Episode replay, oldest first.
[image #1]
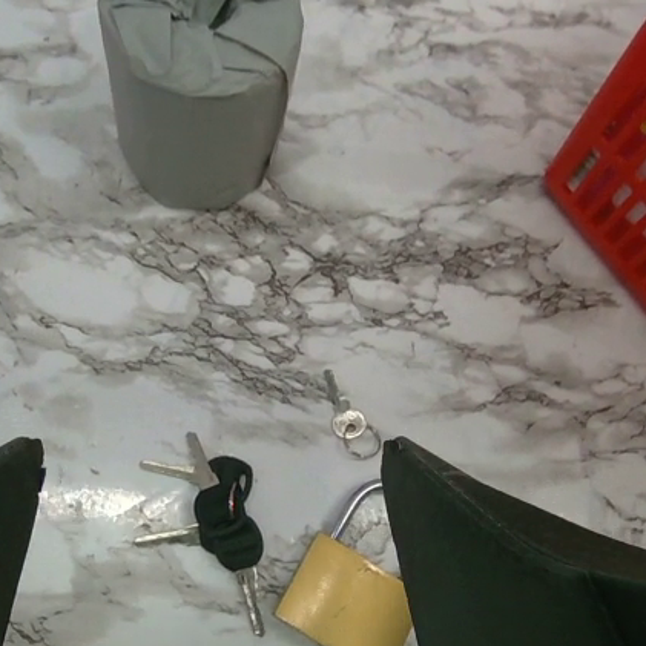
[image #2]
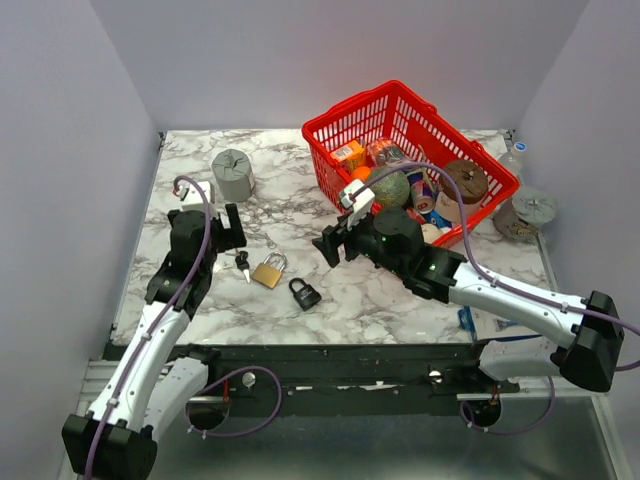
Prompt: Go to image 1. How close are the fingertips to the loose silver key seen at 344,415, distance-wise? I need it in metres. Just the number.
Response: 0.221

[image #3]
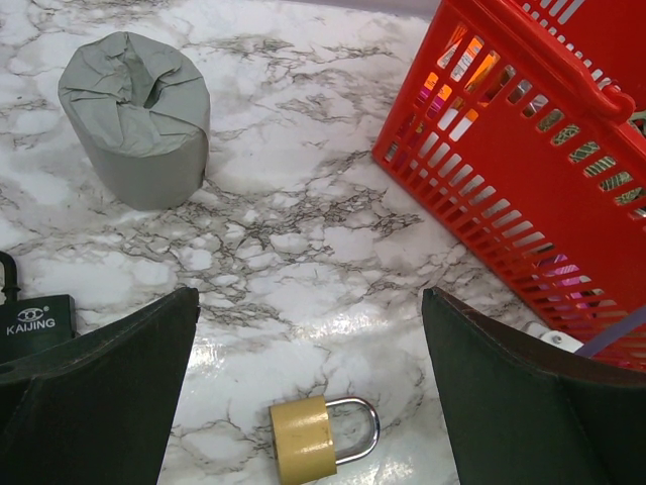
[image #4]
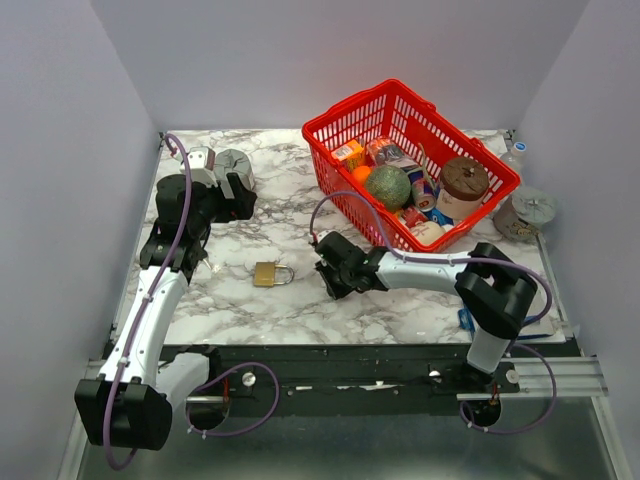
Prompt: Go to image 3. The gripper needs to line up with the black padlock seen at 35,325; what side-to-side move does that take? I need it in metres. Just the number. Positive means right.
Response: -0.218

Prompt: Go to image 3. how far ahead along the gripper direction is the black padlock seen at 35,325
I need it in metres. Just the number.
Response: 0.066

